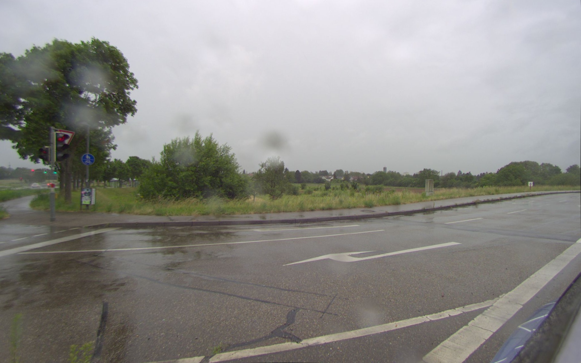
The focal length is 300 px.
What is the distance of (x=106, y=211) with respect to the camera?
1541 cm

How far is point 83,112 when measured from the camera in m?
17.0

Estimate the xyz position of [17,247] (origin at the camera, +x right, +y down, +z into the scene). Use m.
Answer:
(-6.42, 1.59, 7.17)

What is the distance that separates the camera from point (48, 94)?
16772mm

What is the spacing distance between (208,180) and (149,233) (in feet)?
39.4

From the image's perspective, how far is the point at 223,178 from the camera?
21.4m

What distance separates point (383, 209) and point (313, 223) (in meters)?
4.73

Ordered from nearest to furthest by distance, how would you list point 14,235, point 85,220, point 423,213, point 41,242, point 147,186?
1. point 41,242
2. point 14,235
3. point 85,220
4. point 423,213
5. point 147,186

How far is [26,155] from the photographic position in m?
23.2

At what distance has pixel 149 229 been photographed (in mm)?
10317

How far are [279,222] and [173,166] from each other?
1356cm

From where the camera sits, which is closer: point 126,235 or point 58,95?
point 126,235

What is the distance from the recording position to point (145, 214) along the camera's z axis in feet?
44.2

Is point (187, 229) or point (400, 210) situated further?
point (400, 210)

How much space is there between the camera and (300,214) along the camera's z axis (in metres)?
14.5

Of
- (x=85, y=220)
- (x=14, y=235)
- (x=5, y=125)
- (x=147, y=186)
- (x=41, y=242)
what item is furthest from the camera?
(x=147, y=186)

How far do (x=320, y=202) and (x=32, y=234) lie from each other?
12318 mm

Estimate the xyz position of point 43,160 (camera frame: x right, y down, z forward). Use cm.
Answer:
(-978, -69, 1207)

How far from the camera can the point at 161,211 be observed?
13674 millimetres

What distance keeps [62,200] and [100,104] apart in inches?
223

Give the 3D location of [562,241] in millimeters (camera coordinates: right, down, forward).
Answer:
(6743, 1494, 7328)

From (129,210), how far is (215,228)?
6.49 metres

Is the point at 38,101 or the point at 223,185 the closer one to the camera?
the point at 38,101
